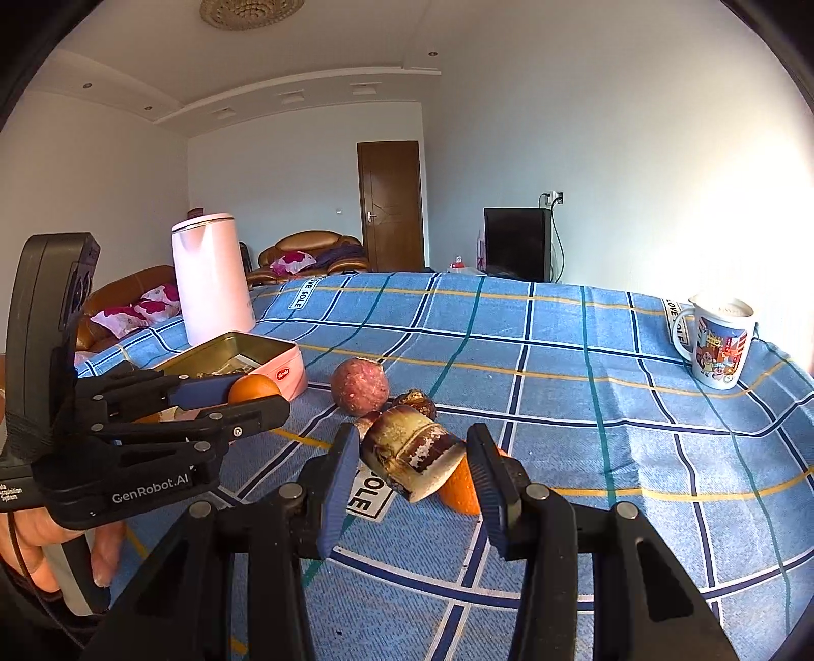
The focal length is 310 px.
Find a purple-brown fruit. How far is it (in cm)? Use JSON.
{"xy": [360, 389], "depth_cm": 24.5}
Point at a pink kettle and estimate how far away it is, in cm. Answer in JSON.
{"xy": [213, 290], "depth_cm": 43.0}
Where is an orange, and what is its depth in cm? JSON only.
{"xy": [253, 386], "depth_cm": 15.9}
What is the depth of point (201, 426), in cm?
10.9
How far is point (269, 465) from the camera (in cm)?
20.7
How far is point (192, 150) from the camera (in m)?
3.017
